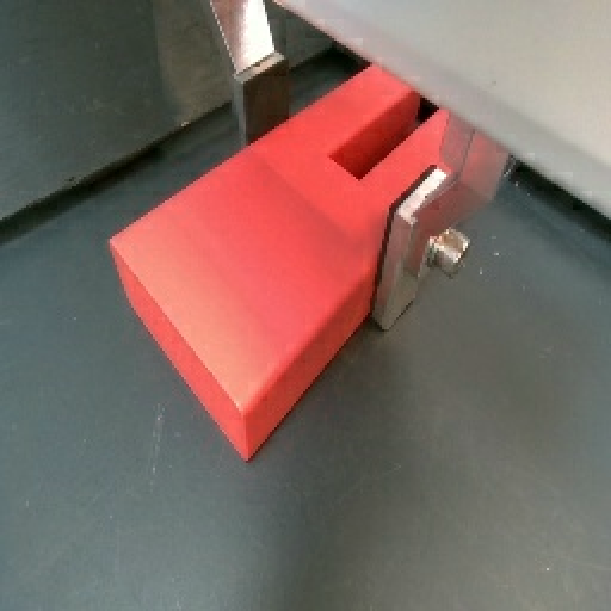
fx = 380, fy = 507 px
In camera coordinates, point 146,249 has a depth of 117 mm.
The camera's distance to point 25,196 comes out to 143 mm.
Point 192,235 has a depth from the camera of 121 mm.
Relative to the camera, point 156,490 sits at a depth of 102 mm.
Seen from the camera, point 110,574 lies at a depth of 92 mm.
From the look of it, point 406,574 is 95 mm from the camera.
